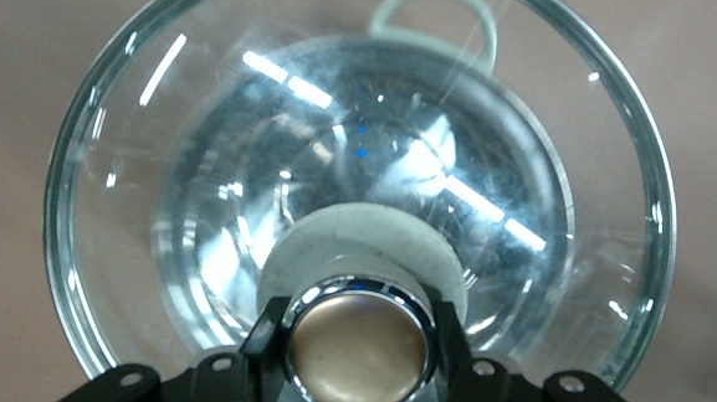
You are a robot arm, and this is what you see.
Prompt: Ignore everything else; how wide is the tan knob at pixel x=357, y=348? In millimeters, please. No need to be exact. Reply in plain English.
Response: The real width of the tan knob at pixel x=357, y=348 is roughly 36 millimetres.

